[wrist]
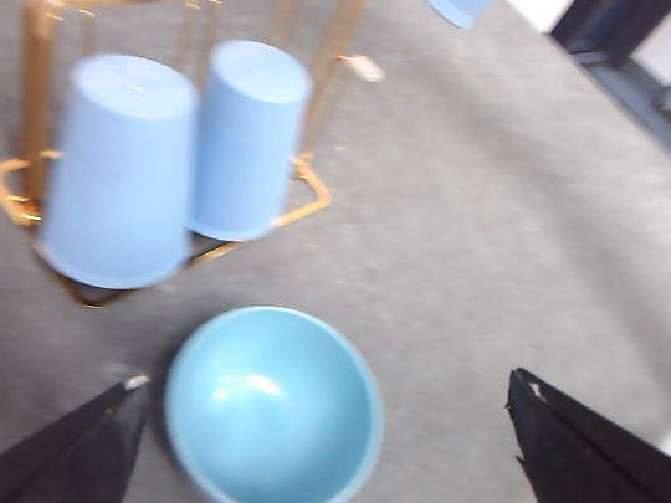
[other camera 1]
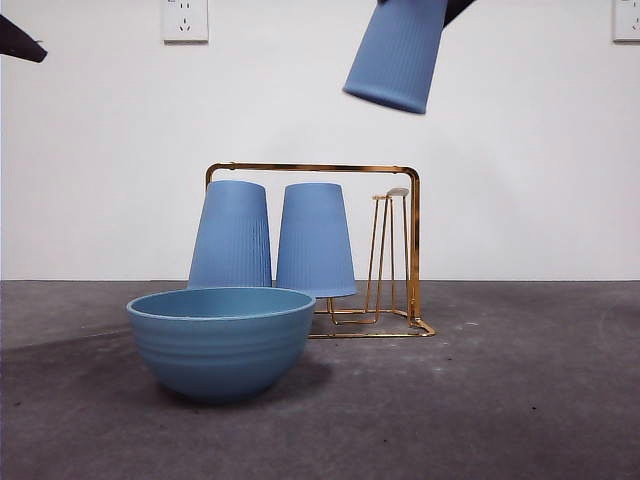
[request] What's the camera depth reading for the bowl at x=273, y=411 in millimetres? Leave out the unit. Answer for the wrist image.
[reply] 352
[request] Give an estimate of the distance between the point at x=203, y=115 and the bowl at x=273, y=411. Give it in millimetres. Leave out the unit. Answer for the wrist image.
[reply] 184
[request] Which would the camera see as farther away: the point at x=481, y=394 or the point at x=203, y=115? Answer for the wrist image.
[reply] point at x=481, y=394
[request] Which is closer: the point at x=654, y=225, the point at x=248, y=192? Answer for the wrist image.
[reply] point at x=248, y=192
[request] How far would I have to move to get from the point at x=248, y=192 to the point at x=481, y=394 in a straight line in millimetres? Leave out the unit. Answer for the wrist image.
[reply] 251
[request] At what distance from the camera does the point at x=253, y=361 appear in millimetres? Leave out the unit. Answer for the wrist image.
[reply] 355
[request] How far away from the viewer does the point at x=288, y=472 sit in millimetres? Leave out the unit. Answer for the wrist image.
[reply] 329
